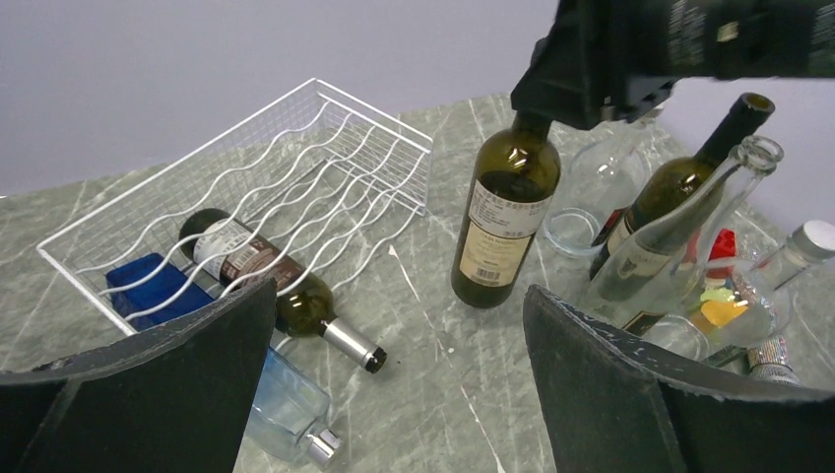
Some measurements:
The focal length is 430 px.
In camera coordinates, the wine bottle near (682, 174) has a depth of 43 cm.
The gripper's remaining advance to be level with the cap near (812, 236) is 14 cm.
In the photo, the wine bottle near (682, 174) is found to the right of the gripper.
